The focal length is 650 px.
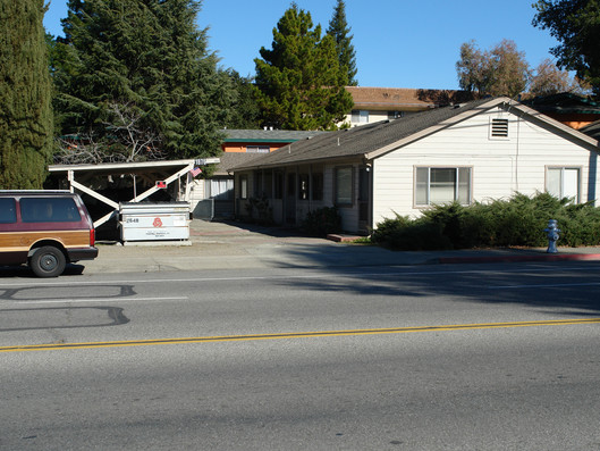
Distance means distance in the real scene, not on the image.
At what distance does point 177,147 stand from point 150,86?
3158 millimetres

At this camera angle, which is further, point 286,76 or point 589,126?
point 286,76

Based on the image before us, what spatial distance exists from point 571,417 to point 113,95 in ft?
93.9

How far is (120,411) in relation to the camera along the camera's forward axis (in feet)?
17.7

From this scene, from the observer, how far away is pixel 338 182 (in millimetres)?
24287

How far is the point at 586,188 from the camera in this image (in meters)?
23.6

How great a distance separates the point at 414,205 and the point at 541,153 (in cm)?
519

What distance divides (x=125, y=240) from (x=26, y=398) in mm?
14359

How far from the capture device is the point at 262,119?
5771cm

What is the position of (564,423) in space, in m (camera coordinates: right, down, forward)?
(2.08, 1.55, 5.08)

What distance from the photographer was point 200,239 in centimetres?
2271

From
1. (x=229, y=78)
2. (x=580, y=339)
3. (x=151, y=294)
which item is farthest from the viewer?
(x=229, y=78)

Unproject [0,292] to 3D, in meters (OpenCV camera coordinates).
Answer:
(-5.38, 1.20, 11.83)

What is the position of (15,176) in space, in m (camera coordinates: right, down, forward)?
(-8.72, -1.50, 20.16)

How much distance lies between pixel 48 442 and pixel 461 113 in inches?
780

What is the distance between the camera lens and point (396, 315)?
30.8ft

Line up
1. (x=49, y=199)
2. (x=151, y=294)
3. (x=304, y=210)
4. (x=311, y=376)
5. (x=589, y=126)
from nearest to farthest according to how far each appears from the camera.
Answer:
(x=311, y=376), (x=151, y=294), (x=49, y=199), (x=304, y=210), (x=589, y=126)

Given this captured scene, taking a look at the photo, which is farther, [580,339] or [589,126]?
[589,126]

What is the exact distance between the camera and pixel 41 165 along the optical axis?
20682 mm

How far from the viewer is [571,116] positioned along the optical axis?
4370 centimetres

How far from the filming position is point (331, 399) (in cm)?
567

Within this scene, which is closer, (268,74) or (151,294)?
(151,294)

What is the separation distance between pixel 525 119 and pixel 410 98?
47.0 meters
